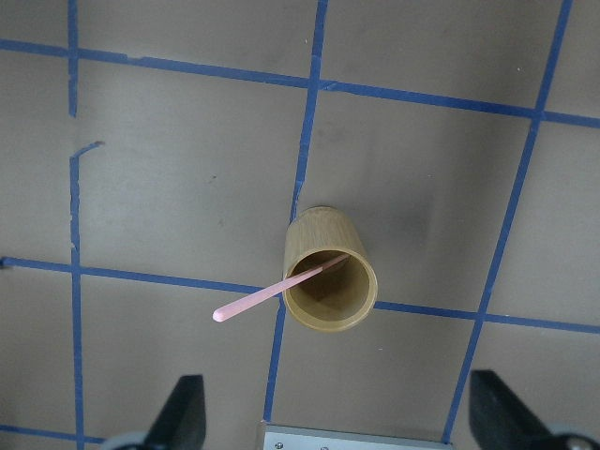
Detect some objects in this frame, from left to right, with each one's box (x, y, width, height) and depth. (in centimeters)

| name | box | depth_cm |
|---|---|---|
| pink stick | [213, 254, 137, 68] | 28.9 |
| wooden cup | [283, 207, 95, 125] | 43.0 |

